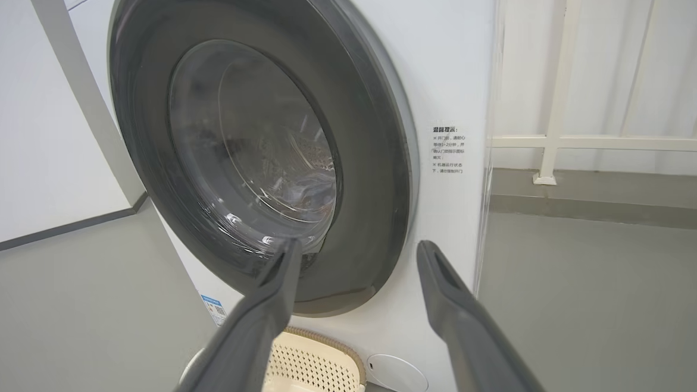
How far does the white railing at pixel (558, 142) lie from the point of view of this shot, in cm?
It's about 94.1 centimetres away.
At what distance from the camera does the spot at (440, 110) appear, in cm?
The camera is 26.5 centimetres from the spot at (440, 110).
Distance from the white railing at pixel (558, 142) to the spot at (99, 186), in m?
Approximately 2.019 metres.
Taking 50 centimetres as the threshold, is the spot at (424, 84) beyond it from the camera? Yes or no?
No
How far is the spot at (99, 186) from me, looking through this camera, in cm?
Around 146.1 centimetres.
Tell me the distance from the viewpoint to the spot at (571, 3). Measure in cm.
About 76.1 centimetres from the camera.
